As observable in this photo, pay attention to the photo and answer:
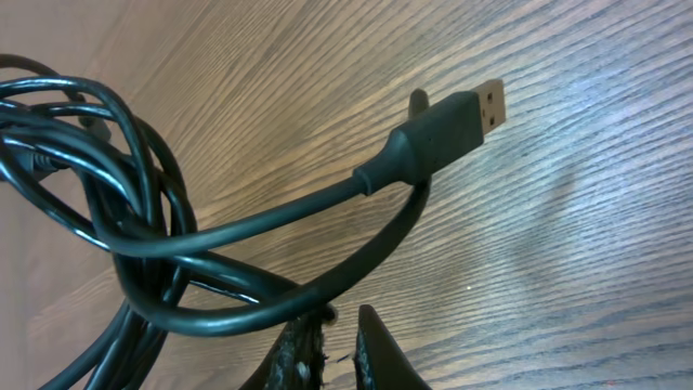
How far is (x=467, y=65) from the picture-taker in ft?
0.683

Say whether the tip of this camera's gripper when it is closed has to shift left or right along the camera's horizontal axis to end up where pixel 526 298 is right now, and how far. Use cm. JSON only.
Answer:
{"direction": "right", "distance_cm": 9.6}

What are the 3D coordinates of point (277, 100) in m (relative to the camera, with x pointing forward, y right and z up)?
(0.309, -0.058, 0.082)

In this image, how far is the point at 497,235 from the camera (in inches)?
7.58

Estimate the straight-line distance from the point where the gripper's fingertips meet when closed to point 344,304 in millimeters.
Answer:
164

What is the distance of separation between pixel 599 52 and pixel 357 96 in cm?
14.3

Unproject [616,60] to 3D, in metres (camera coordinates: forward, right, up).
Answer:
(0.165, 0.130, 0.063)

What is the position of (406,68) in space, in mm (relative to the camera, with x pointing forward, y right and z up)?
(233, 42, 83)

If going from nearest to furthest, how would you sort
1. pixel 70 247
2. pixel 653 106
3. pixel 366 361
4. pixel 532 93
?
pixel 366 361
pixel 653 106
pixel 532 93
pixel 70 247

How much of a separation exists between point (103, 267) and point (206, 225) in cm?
28.1

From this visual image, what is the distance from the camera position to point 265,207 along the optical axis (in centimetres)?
30.9

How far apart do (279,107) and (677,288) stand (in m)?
0.278

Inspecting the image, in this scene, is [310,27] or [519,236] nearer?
[519,236]

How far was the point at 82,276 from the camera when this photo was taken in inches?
22.65

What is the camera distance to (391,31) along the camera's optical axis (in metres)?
0.242

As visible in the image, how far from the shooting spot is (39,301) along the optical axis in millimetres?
719

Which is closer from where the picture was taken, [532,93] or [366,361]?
[366,361]

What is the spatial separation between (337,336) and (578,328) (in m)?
0.151

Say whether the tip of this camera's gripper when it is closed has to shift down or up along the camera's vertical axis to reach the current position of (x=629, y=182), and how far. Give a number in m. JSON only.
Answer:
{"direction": "up", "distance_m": 0.040}

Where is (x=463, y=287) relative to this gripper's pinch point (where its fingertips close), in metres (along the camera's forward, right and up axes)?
(0.107, 0.070, -0.020)

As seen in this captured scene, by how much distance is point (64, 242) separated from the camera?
2.118ft

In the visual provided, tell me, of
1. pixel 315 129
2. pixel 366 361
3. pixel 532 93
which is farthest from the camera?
pixel 315 129

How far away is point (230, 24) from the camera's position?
36.2 centimetres

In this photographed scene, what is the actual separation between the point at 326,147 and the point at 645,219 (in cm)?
19.4

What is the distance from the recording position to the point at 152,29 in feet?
1.559

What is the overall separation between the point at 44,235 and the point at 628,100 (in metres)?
0.954
